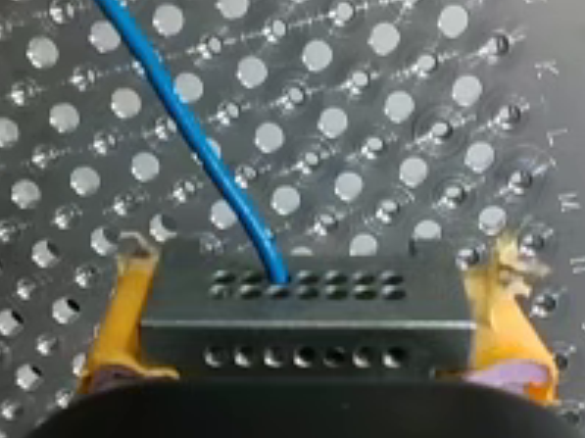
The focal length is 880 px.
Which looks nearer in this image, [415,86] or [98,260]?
[415,86]

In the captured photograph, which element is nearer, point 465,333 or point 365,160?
point 465,333

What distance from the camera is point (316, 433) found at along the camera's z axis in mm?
80

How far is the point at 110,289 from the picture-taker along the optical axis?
0.286 meters

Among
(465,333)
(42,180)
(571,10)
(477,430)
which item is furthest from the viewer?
(42,180)

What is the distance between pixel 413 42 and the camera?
255 millimetres

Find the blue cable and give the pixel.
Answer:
[157,74]

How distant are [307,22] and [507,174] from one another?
0.244 feet

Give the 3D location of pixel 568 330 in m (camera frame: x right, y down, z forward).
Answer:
(0.086, 0.035, 0.272)

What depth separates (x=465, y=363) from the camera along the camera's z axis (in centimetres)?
11.6

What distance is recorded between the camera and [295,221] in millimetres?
273

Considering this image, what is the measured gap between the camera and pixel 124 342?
0.393 ft

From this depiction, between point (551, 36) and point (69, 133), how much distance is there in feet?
0.481

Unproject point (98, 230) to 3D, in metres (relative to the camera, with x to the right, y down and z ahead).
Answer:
(-0.062, 0.004, 0.282)

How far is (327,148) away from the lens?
266mm

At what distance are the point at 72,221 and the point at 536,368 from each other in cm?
19.6

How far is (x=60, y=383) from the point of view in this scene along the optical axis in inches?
11.70

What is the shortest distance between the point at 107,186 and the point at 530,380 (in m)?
0.186

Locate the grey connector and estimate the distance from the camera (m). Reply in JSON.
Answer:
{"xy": [298, 327], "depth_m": 0.116}
